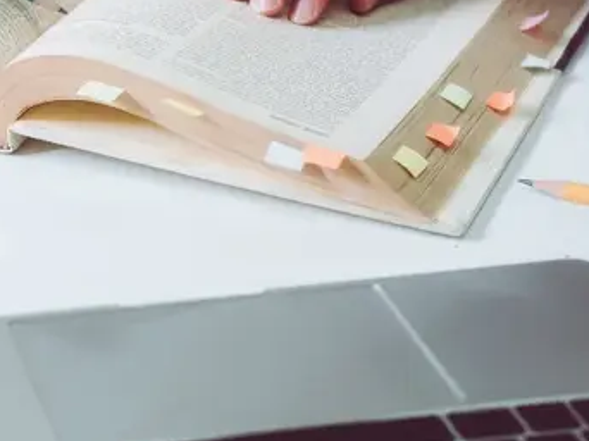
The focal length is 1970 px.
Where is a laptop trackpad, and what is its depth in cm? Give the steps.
Location: (228, 367)
Edges: (31, 378), (427, 357)
Apparent size = √((427 - 31)² + (378 - 357)²) = 397 px
Actual size ≈ 12.2 cm
Depth = focal length · actual size / apparent size = 1970 · 12.2 / 397 = 60.5 cm
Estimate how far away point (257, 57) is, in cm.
73.8
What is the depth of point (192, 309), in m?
0.636
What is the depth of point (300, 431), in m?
0.580
